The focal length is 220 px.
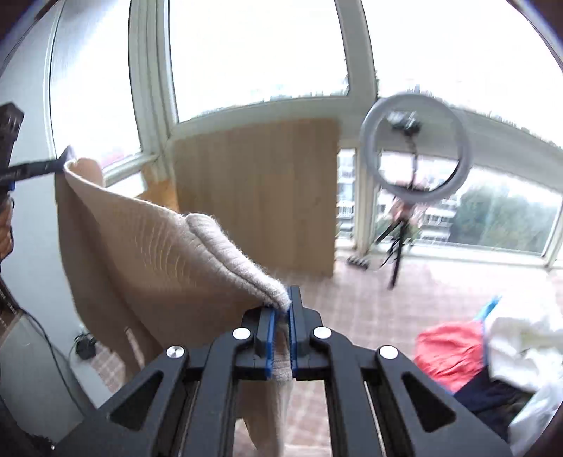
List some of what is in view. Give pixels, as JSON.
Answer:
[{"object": "power strip cable", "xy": [84, 347]}]

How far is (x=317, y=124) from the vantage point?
45.0 cm

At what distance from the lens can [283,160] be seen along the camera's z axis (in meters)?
0.508

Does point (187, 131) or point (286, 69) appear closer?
point (286, 69)

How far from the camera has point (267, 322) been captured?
82 mm

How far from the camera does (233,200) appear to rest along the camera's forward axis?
59.9cm

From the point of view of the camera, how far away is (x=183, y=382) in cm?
5.2

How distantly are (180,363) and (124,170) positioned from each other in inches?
28.90

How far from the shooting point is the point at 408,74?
0.358 meters

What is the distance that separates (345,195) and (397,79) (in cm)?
38.0

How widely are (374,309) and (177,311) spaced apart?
46.0cm

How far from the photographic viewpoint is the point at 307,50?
15.71 inches

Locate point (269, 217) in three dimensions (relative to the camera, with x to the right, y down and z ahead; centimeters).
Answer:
(-3.6, -4.2, 57.6)

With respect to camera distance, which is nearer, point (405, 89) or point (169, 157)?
point (405, 89)

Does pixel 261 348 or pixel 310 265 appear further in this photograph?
pixel 310 265

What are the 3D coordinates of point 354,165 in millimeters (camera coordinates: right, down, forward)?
(191, -179, 536)

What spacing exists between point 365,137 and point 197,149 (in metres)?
0.477

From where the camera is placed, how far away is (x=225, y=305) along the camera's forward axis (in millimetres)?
101
